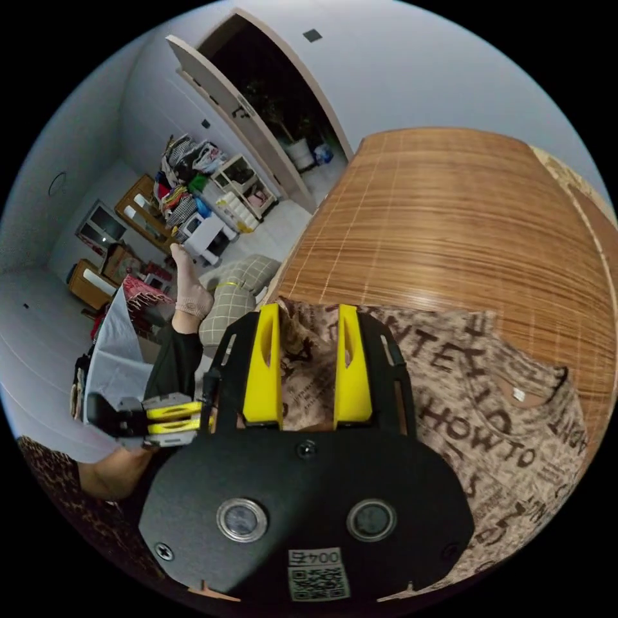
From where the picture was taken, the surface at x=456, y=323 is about 0.168m away.
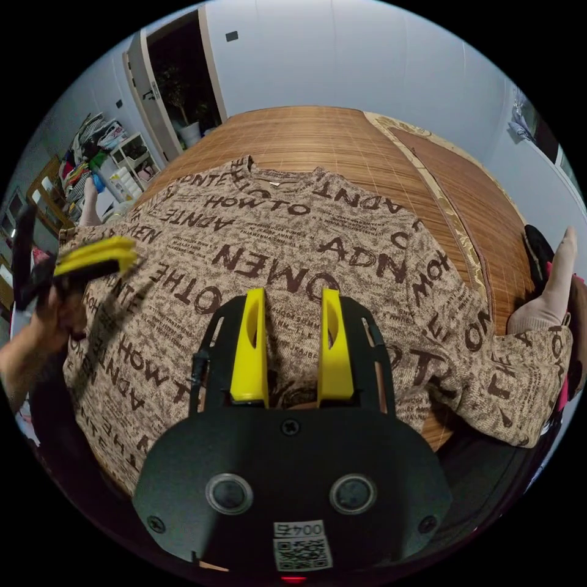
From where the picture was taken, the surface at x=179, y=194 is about 0.286m away.
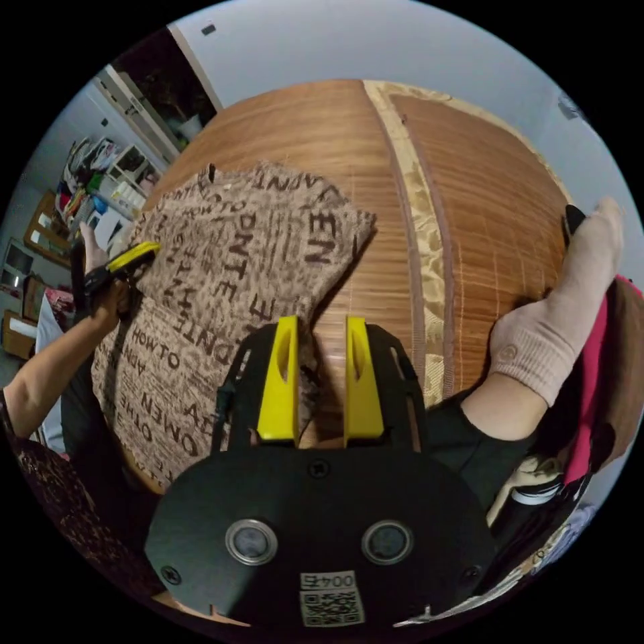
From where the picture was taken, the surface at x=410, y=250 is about 0.219m away.
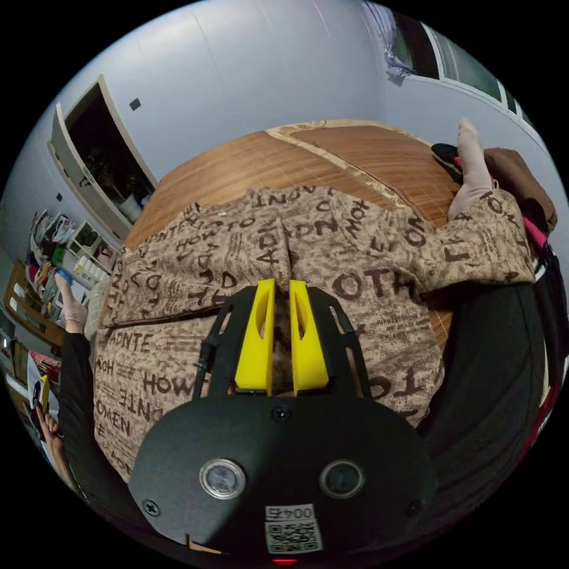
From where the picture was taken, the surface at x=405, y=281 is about 0.165m away.
